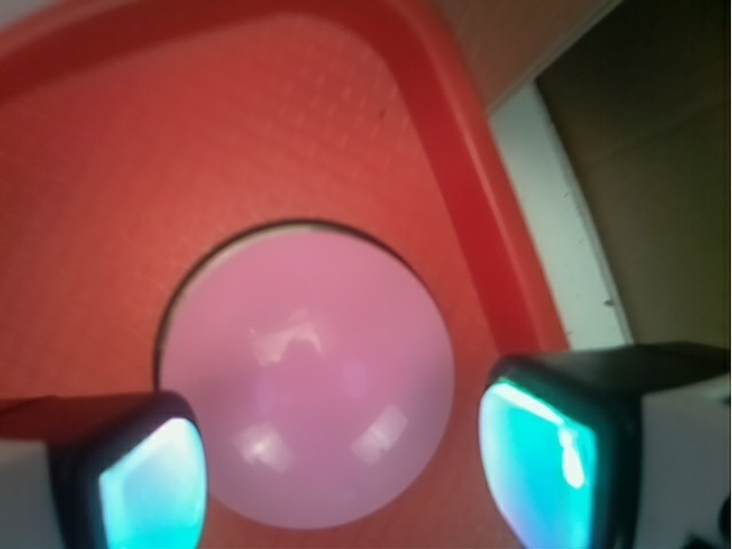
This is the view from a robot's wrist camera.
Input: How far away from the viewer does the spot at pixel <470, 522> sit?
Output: Its depth is about 12.7cm.
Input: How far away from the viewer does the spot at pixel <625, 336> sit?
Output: Its depth is about 14.9cm.
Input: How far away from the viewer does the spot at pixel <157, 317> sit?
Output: Its depth is about 11.8cm.
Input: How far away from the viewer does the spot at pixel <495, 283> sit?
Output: Its depth is about 12.5cm.
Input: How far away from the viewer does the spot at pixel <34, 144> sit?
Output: Its depth is about 11.5cm.
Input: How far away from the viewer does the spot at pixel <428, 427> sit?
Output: Its depth is about 9.2cm.
